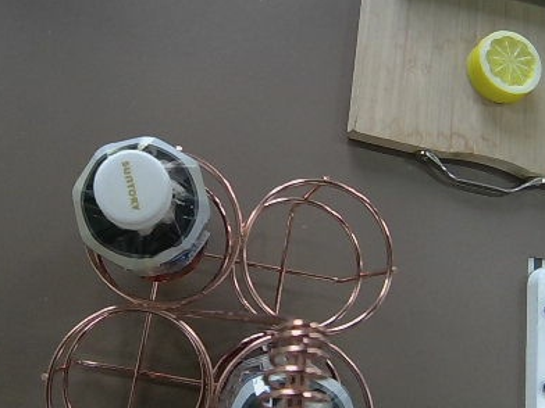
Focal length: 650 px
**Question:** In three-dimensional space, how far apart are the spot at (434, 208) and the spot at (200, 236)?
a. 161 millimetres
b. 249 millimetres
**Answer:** b. 249 millimetres

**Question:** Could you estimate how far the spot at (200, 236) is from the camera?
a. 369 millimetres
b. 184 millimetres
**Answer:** a. 369 millimetres

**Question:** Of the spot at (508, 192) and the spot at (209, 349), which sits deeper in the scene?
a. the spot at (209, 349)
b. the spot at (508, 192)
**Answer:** b. the spot at (508, 192)

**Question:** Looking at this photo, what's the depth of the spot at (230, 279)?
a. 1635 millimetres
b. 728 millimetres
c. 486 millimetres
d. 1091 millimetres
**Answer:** c. 486 millimetres

